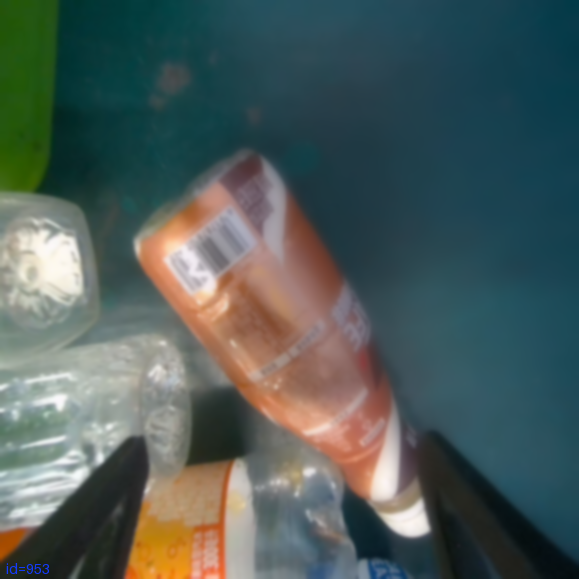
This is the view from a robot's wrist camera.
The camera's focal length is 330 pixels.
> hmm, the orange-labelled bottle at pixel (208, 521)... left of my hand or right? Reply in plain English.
Going by the photo, left.
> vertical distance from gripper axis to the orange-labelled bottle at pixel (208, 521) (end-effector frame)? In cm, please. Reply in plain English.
I'd say 4.7 centimetres down.
